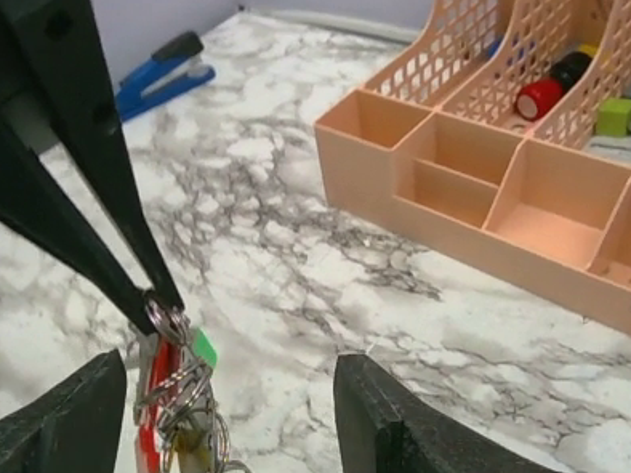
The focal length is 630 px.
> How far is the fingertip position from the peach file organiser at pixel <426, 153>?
0.429 m
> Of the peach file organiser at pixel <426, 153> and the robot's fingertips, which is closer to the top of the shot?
the peach file organiser at pixel <426, 153>
